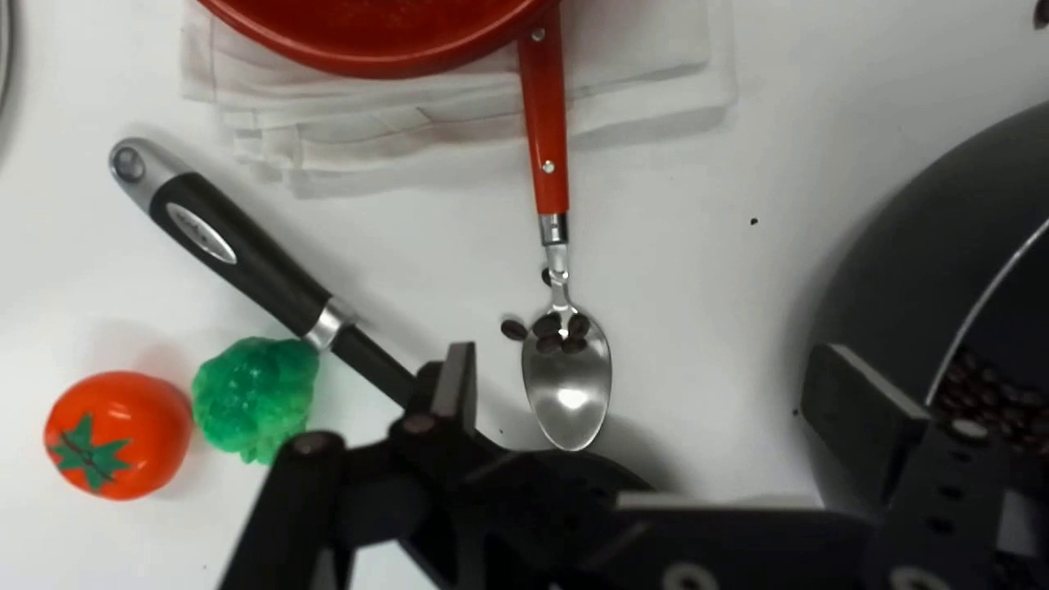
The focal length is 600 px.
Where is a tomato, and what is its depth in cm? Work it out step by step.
Location: (119, 433)
Edges: (97, 495), (138, 372)
Size in pixels = √((138 − 97)² + (495 − 372)²) = 130 px
Physical size ≈ 5.6 cm
Depth = focal length × physical size ÷ size in pixels = 600 × 5.6 ÷ 130 = 25.8 cm
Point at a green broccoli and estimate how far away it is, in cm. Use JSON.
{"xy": [258, 398], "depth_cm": 25.4}
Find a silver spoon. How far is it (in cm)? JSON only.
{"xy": [568, 393], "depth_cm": 28.5}
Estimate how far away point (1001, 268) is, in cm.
15.7
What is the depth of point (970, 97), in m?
0.250
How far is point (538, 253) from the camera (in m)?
0.272
